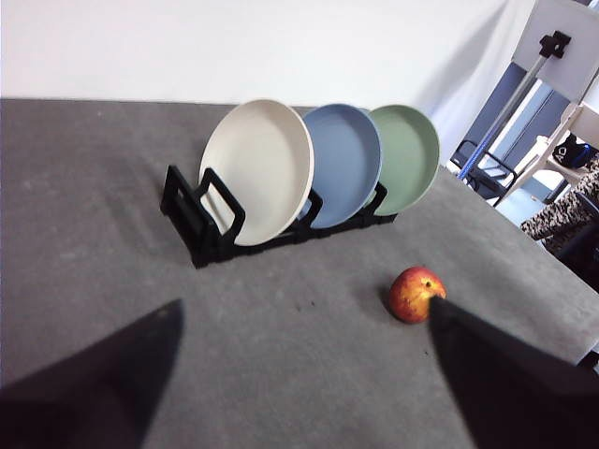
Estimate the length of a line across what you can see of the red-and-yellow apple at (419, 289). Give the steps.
Physical size ≈ 8.0 cm
Edge pixels: (396, 315), (434, 273)
Size in the image = sqrt((434 - 396)^2 + (315 - 273)^2) = 57 px
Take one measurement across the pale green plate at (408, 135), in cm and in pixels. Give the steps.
Physical size ≈ 17.9 cm
Edge pixels: (403, 106), (409, 205)
Size in the image = sqrt((409 - 403)^2 + (205 - 106)^2) = 99 px
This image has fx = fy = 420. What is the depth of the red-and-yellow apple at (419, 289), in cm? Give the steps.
Distance = focal length * physical size / size in the image = 420 * 8.0 / 57 = 58.9 cm
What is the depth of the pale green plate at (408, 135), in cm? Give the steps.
Distance = focal length * physical size / size in the image = 420 * 17.9 / 99 = 75.9 cm
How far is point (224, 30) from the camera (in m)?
0.791
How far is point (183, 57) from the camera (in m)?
0.787
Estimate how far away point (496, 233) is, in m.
0.909
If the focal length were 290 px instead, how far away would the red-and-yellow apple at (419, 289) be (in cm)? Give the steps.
Distance = focal length * physical size / size in the image = 290 * 8.0 / 57 = 40.7 cm
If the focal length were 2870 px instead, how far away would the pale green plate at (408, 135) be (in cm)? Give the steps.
Distance = focal length * physical size / size in the image = 2870 * 17.9 / 99 = 518.9 cm
